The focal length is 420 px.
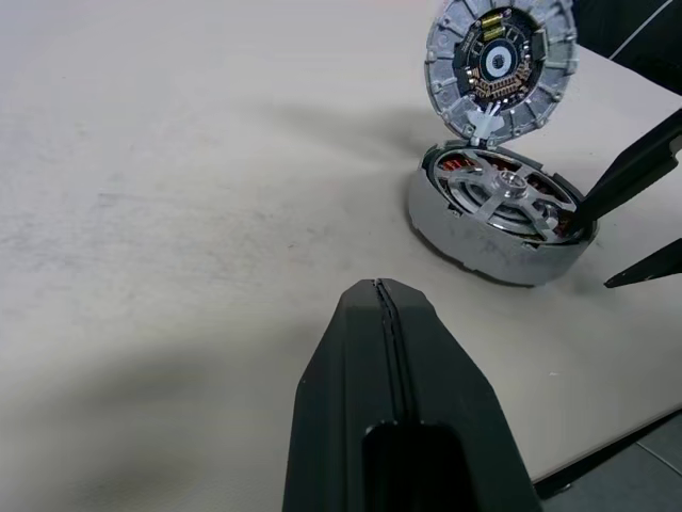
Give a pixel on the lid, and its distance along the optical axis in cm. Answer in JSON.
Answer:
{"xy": [501, 66], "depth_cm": 21.8}

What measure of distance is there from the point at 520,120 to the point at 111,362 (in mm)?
223

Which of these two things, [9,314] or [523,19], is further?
[523,19]

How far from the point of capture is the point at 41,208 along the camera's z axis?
0.160 metres

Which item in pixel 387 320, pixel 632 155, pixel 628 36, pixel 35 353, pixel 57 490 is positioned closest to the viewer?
pixel 387 320

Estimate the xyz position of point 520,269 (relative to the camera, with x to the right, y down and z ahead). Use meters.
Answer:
(0.080, 0.004, 0.187)

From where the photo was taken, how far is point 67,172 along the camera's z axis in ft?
0.584

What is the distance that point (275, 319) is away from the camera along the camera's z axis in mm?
150

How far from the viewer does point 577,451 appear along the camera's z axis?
0.465 feet

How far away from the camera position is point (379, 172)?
240 millimetres

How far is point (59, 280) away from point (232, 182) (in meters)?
0.086

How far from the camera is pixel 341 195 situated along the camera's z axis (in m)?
0.215

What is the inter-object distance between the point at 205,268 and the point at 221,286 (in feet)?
0.035

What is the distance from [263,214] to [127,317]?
0.244 feet

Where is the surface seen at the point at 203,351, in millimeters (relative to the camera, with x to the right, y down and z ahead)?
(-44, 29, 134)

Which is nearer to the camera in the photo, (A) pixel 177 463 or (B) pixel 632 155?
(A) pixel 177 463

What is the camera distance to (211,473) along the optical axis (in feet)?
0.354

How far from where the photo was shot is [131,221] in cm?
16.7
